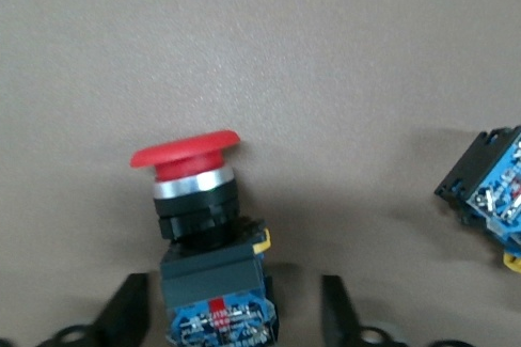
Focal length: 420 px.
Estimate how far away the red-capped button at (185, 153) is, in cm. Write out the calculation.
Actual size ~ 1.2 cm
Endpoints: (182, 140), (191, 175)
Size in pixels = sqrt((191 - 182)**2 + (175 - 140)**2) = 36 px
Depth = focal length * actual size / size in pixels = 420 * 1.2 / 36 = 14.0 cm
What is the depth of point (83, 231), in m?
0.161
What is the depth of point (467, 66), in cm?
16.6
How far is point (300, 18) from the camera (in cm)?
16.5
